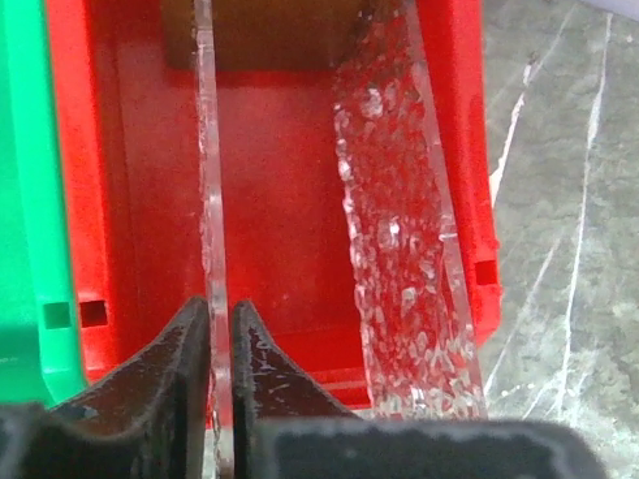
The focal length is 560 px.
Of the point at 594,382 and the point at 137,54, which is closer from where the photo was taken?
the point at 137,54

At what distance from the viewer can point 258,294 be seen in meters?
0.226

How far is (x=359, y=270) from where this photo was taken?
0.200 m

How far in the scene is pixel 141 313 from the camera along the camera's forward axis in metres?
0.209

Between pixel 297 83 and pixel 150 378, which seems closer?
pixel 150 378

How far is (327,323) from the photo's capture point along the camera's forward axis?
0.234 m

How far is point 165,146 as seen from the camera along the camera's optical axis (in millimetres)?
214

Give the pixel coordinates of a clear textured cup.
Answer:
(398, 186)

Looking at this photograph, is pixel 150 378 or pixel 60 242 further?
pixel 60 242

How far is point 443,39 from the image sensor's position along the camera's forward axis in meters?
0.164

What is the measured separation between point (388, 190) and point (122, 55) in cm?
11.4

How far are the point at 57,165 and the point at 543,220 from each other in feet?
0.678

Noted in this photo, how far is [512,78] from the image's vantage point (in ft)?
0.836

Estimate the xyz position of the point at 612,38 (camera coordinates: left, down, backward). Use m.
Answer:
(-0.128, -0.089, -0.266)

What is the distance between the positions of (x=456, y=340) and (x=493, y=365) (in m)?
0.131

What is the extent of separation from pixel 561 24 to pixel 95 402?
257 mm

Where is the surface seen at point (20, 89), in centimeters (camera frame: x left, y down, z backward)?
(7.6, -3.8, -13.3)

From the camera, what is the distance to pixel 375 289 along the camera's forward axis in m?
0.188
